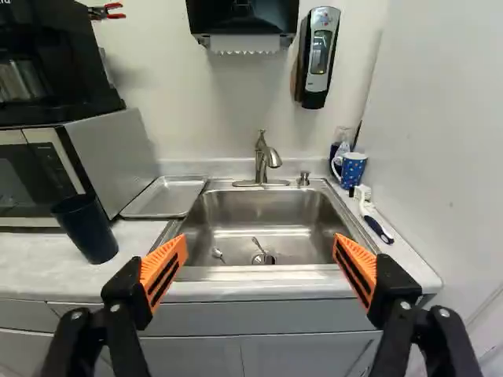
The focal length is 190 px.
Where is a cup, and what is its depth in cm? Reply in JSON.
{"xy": [89, 231], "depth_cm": 43.7}
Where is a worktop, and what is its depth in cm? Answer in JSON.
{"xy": [151, 234], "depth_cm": 58.2}
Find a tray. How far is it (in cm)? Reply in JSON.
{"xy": [166, 199], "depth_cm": 75.7}
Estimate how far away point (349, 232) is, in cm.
58.8
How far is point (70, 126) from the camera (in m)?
0.454
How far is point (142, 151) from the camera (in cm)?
75.7
